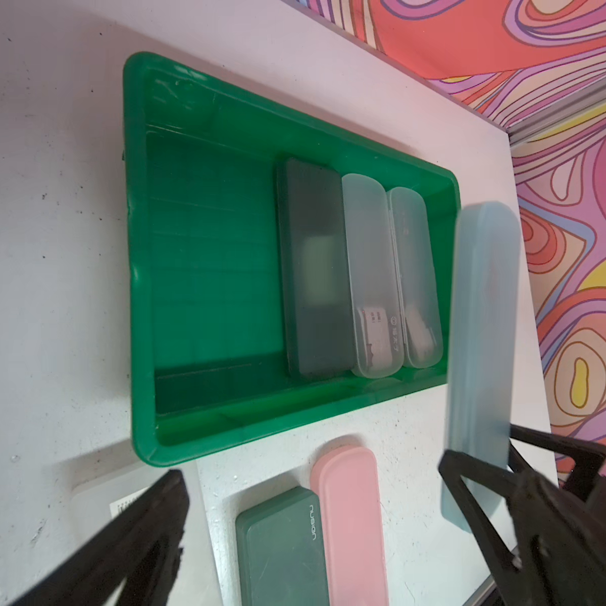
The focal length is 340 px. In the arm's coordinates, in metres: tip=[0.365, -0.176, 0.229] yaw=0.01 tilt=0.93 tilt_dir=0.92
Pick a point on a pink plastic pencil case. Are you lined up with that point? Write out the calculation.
Pink plastic pencil case: pixel (346, 470)
Where the gripper would land, going straight down: (180, 424)
Offset right in the picture ≈ 0.161 m
Offset up in the picture ≈ -0.054 m
Picture right, in the arm's axes = (cos(yaw), sin(yaw)) = (cos(0.01), sin(0.01)) = (1.000, 0.010)
Picture up, in the arm's axes = (-sin(yaw), cos(yaw)) = (-0.010, 1.000)
Move = offset right × picture right + offset up × picture up = 0.161 × (1.000, 0.010) + (-0.054) × (-0.010, 1.000) = (0.162, -0.052) m
Target = tip + move = (0.365, -0.176) + (0.162, -0.052) = (0.527, -0.228) m
Length of the move = √(0.162² + (-0.052)²) = 0.170 m
Lined up (within 0.02 m)? 0.170 ≥ 0.02, so no
